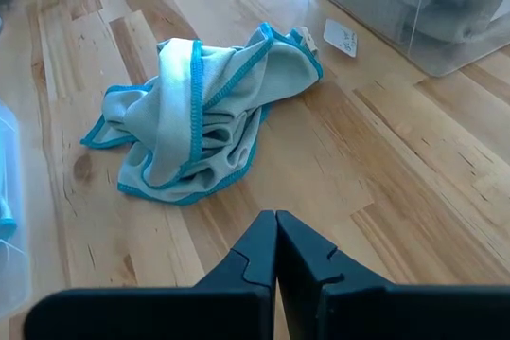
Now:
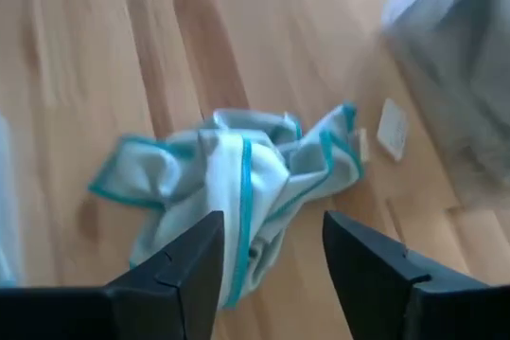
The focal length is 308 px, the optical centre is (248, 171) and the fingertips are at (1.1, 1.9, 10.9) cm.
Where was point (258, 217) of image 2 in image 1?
[206, 81]
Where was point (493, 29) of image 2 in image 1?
out of view
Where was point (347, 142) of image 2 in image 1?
[289, 36]
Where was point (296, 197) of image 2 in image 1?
[246, 66]
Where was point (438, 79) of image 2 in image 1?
out of view
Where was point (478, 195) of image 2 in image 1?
[442, 63]
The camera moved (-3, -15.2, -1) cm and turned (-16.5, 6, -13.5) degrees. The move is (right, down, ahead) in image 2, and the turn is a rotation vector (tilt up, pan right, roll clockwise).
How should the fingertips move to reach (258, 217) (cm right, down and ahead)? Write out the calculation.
In image 1: (206, 81)
Lens distortion: small
With the camera's turn undone = (206, 81) rotated by (16.5, -6, 13.5) degrees = (202, -43)
Parallax in y = -43 - 217 = -260 px
Pixels from centre = -43 - 171 = -214 px
Depth = (focal length * move down - pixels from centre * move ahead) / parallax = (308 * (-15.2) - (-214) * (-1)) / (-260) = (-4681.6 - 214) / (-260) = -4895.6 / (-260) = 18.8 cm
Right of the camera = (x - centre x) * depth / focal length = (258 - 248) * 18.8 / 308 = 0.6 cm
Down from the camera = (y - centre y) * depth / focal length = (217 - 171) * 18.8 / 308 = 2.8 cm
From the fingertips = (right, down, depth) - fingertips = (0.6, 2.8, 18.8) - (1.1, 1.9, 10.9) = (-0.5, 0.9, 7.9) cm
Between the fingers? no
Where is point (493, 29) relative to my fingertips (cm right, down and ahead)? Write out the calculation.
In image 1: out of view, so can't triangulate
Depth ≈ 19.3 cm
Right of the camera ≈ 15.5 cm
Down from the camera ≈ -9.0 cm
From the fingertips = (right, down, depth) - fingertips = (15.5, -9.0, 19.3) - (1.1, 1.9, 10.9) = (14.4, -10.9, 8.4) cm
Between the fingers? no
